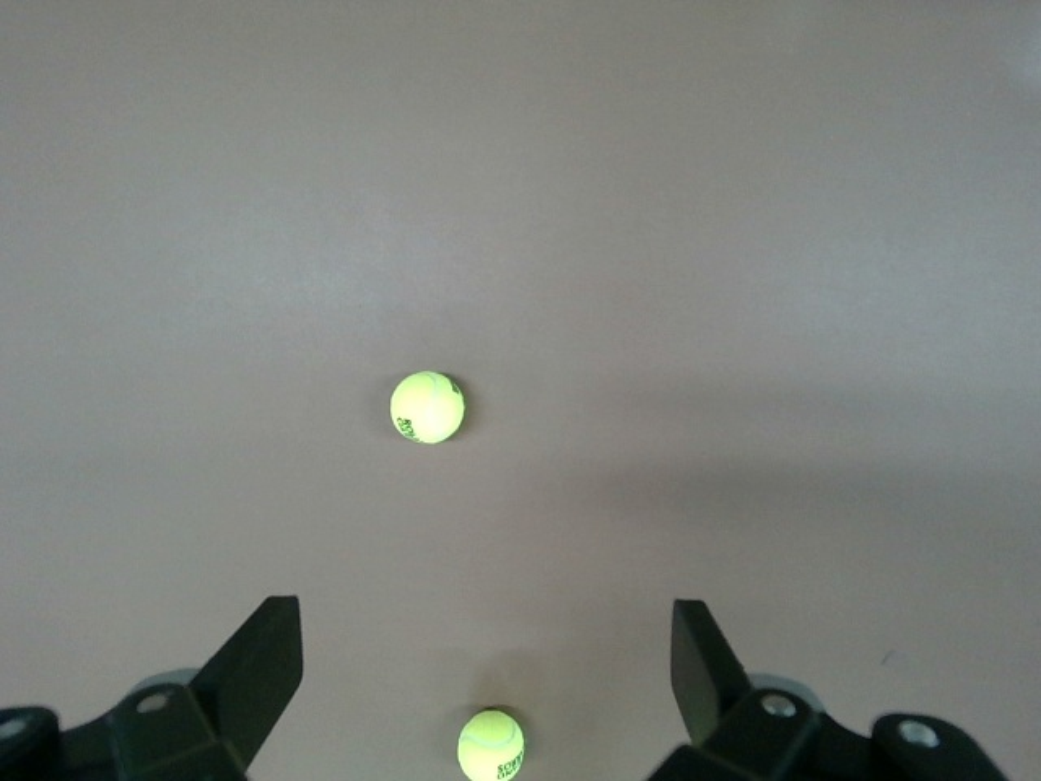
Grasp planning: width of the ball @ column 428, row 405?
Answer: 6.8 cm
